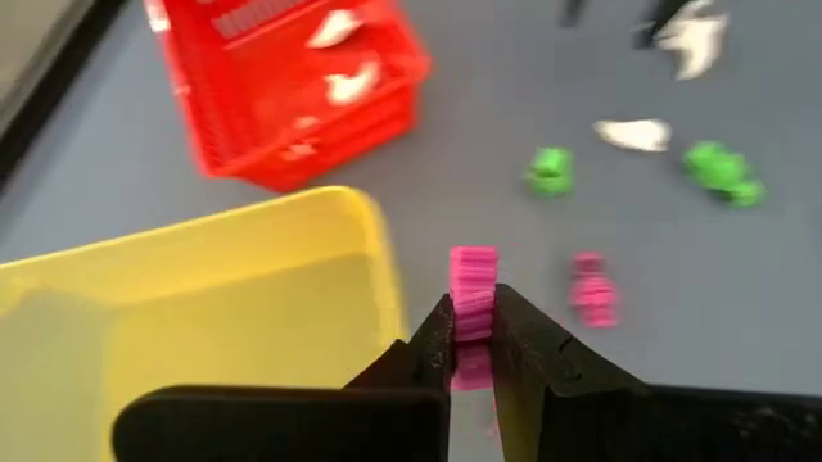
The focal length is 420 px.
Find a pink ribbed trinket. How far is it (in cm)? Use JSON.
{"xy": [474, 279], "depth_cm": 9.9}
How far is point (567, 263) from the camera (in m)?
0.207
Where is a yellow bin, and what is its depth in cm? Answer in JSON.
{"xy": [193, 320], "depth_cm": 22.4}
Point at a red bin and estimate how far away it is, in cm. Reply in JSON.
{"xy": [289, 77], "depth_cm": 26.4}
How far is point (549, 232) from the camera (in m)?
0.213
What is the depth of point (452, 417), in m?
0.192
